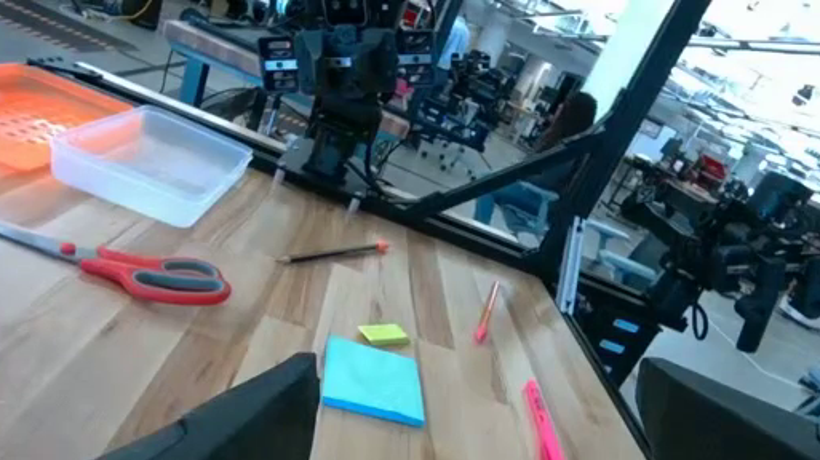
Input: Which way, up or down in its own camera frame, should the end effector shift to point directly at the pink pen @ [552, 456]? Answer in a sentence.
Output: To point right at the pink pen @ [552, 456], the image-frame shift for the gripper is down.
Input: If the gripper moves 10 cm in the direction it points, is it still short of the tiny yellow block, or not?
Output: Yes.
Input: my fingertips and the red-handled scissors: how far apart? Answer in a sentence.
Output: Measured from the fingertips, the red-handled scissors is 34.9 cm away.
Input: Tell me the sideways distance I'd have to cover to line up with the tiny yellow block. Answer in a sentence.
Output: To be in line with the tiny yellow block, the fingertips should slide 6.3 cm to the left.
